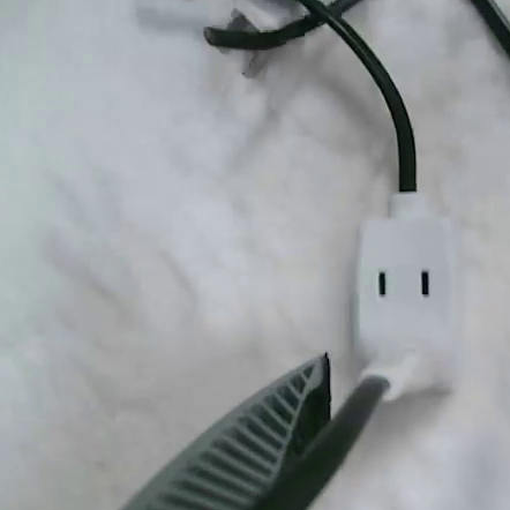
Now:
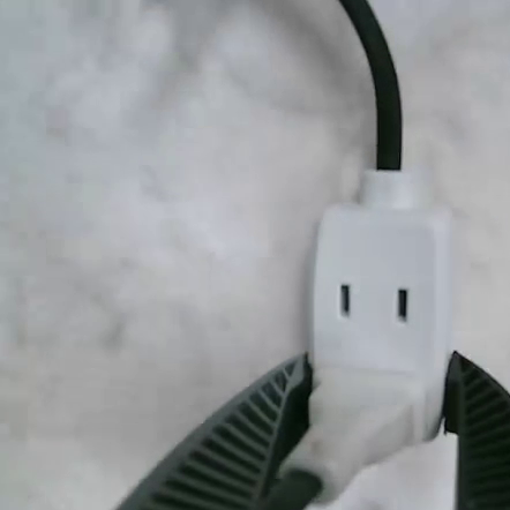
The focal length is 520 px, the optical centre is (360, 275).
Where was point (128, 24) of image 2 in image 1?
[237, 100]
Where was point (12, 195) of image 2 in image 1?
[144, 213]
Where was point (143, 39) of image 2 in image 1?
[246, 109]
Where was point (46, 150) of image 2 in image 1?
[173, 182]
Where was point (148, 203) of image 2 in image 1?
[236, 217]
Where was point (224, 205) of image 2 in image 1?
[288, 218]
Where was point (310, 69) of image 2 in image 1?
[353, 124]
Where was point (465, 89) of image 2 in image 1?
[460, 133]
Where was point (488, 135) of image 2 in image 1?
[478, 164]
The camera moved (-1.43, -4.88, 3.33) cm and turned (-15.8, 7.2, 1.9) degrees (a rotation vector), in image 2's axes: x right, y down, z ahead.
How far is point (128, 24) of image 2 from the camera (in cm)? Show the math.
In image 1: (237, 100)
Lens distortion: small
Without the rotation = (237, 100) rotated by (15.8, -7.2, -1.9) degrees = (131, -87)
Disparity in y = -87 - 24 = -111 px
Pixels from centre = -87 - 275 = -362 px
Depth = (focal length * move down - pixels from centre * move ahead) / disparity = (520 * (-4.88) - (-362) * 3.33) / (-111) = (-2537.6 - (-1205.46)) / (-111) = -1332.14 / (-111) = 12.0 cm
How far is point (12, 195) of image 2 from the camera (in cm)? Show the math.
In image 1: (144, 213)
Lens distortion: small
Without the rotation = (144, 213) rotated by (15.8, -7.2, -1.9) degrees = (37, 58)
Disparity in y = 58 - 195 = -137 px
Pixels from centre = 58 - 275 = -217 px
Depth = (focal length * move down - pixels from centre * move ahead) / disparity = (520 * (-4.88) - (-217) * 3.33) / (-137) = (-2537.6 - (-722.61)) / (-137) = -1814.99 / (-137) = 13.2 cm
